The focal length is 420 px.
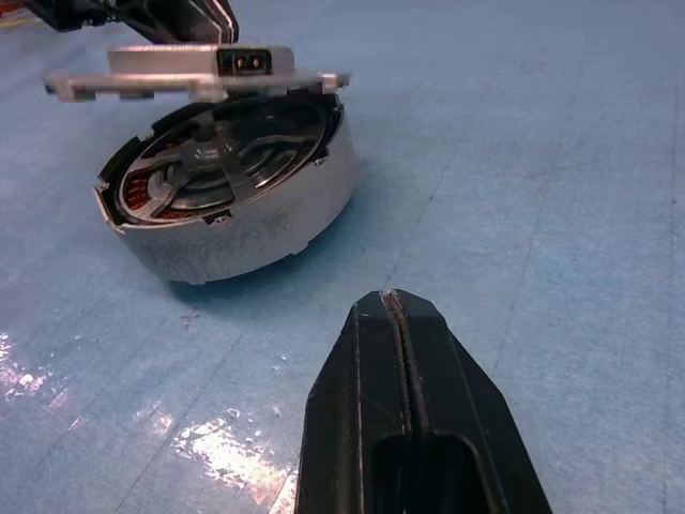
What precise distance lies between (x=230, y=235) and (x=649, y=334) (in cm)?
11.6

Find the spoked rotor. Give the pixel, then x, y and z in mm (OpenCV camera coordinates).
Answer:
[218, 162], at (-44, -35, 154)

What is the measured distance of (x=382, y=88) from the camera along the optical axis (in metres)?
0.234

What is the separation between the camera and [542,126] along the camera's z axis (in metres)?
0.176

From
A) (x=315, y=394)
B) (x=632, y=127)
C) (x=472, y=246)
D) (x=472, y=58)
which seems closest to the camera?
(x=315, y=394)

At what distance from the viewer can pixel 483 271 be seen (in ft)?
0.434

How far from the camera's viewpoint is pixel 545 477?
0.297 feet

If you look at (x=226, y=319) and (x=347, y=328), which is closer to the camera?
(x=347, y=328)

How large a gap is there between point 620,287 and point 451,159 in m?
0.082

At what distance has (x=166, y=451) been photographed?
0.376 ft

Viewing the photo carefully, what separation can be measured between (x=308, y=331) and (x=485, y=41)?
0.210m

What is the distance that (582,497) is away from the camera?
87mm

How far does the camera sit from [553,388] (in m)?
0.103

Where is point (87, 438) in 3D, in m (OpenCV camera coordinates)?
(-0.074, 0.053, 0.123)

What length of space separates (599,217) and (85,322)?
18.6 cm

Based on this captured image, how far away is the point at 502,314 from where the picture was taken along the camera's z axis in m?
0.120

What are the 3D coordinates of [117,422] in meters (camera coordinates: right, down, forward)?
(-0.066, 0.049, 0.125)

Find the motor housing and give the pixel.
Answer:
[231,198]

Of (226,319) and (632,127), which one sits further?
(632,127)
